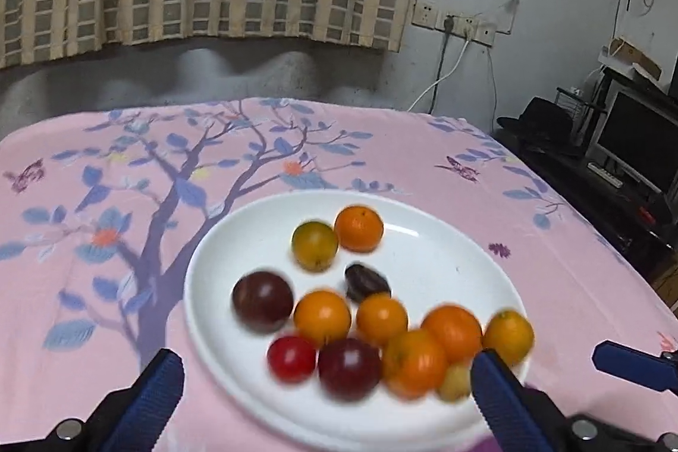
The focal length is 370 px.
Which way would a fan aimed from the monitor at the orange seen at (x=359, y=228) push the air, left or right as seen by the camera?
left

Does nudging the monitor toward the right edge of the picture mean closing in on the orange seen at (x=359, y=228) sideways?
no

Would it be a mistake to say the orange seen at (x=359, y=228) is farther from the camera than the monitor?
yes

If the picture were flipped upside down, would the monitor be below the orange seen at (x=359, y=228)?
yes

